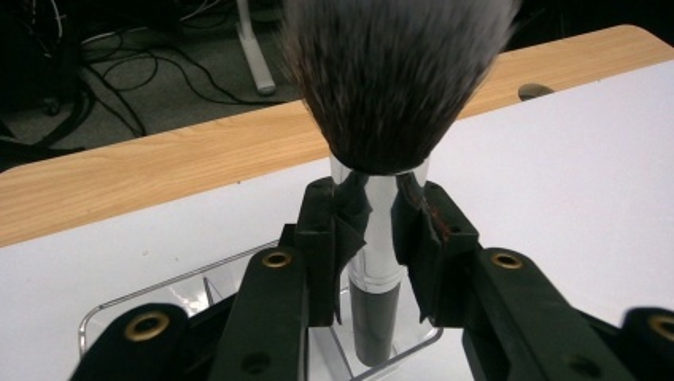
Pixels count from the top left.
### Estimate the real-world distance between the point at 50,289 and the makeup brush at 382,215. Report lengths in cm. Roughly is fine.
The direct distance between the point at 50,289 and the makeup brush at 382,215 works out to 26cm.

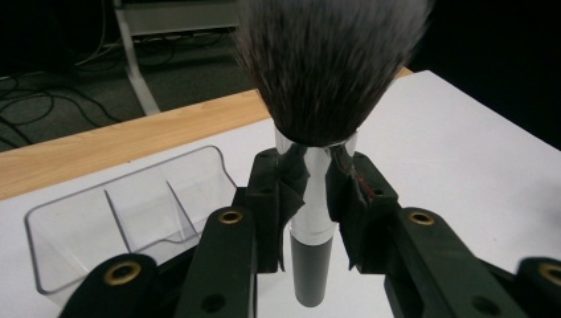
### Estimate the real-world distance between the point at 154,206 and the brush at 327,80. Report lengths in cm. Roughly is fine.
The direct distance between the point at 154,206 and the brush at 327,80 works out to 21cm.

